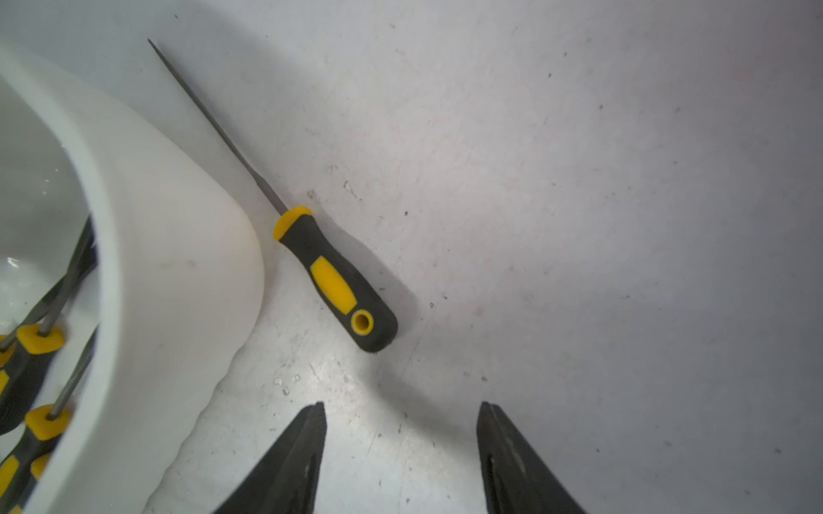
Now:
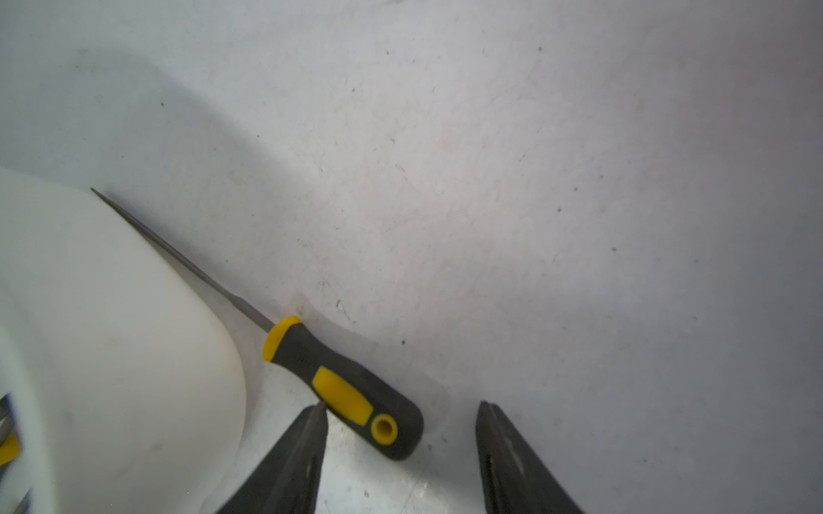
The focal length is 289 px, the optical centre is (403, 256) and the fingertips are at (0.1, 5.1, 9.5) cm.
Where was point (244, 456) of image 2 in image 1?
[262, 330]
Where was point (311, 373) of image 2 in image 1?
[311, 259]
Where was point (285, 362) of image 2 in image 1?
[290, 243]
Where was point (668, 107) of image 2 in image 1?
out of view
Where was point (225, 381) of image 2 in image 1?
[246, 257]
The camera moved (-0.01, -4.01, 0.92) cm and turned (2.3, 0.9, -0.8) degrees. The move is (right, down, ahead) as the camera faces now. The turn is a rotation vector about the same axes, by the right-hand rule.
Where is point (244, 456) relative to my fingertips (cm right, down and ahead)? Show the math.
Same point in image 1: (262, 330)
Lens distortion: small
Corrected for the turn = (262, 330) rotated by (-2.3, -0.9, 0.8) degrees = (254, 341)
Parallax in y = 341 - 456 = -115 px
Pixels from centre = 341 - 256 = 85 px
Depth = (focal length × move down - pixels from centre × move ahead) / parallax = (289 × (-4.01) - 85 × 0.92) / (-115) = (-1158.89 - 78.2) / (-115) = -1237.09 / (-115) = 10.8 cm
Right of the camera ≈ -6.0 cm
Down from the camera ≈ 7.0 cm
Offset = (right, down, depth) - fingertips = (-6.0, 7.0, 10.8) - (0.1, 5.1, 9.5) = (-6.1, 1.9, 1.3) cm
Between the fingers? no
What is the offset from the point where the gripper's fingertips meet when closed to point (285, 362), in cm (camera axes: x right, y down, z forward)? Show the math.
Same point in image 1: (290, 243)
Lens distortion: small
Corrected for the turn = (290, 243) rotated by (-2.3, -0.9, 0.8) degrees = (285, 253)
Parallax in y = 253 - 362 = -109 px
Pixels from centre = 253 - 256 = -3 px
Depth = (focal length × move down - pixels from centre × move ahead) / parallax = (289 × (-4.01) - (-3) × 0.92) / (-109) = (-1158.89 - (-2.76)) / (-109) = -1156.13 / (-109) = 10.6 cm
Right of the camera ≈ -4.3 cm
Down from the camera ≈ 3.6 cm
Offset = (right, down, depth) - fingertips = (-4.3, 3.6, 10.6) - (0.1, 5.1, 9.5) = (-4.4, -1.5, 1.1) cm
Between the fingers? no
